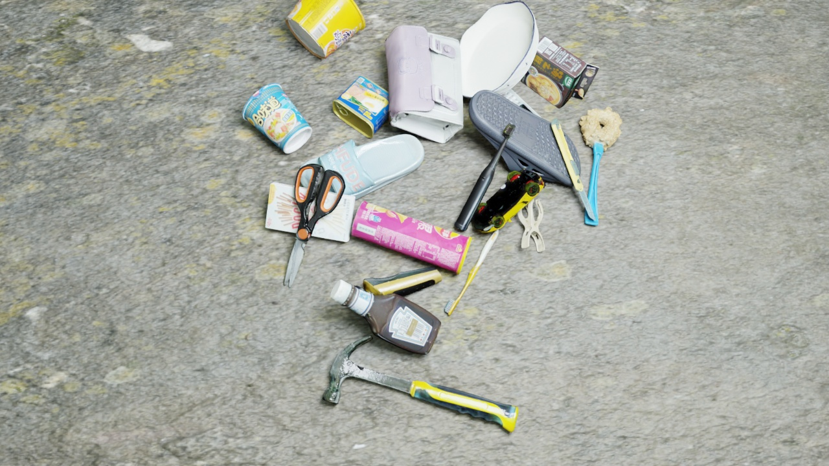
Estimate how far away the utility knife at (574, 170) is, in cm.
112.3
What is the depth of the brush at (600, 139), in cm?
116.2
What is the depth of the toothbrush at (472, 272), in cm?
109.0
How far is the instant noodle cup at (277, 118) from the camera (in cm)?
114.7
